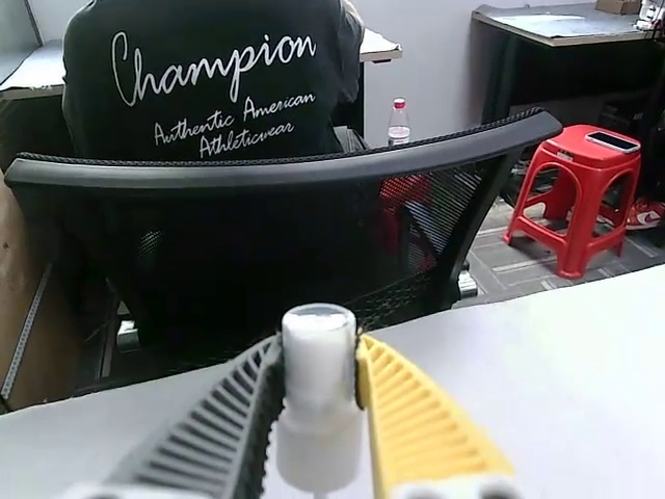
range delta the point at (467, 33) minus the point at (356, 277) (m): 1.64
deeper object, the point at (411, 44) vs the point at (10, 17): point at (411, 44)
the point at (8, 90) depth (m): 1.34
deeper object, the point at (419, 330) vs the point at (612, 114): point at (612, 114)
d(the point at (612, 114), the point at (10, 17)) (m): 2.46
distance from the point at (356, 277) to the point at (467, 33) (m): 2.06
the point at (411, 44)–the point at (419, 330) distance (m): 2.09
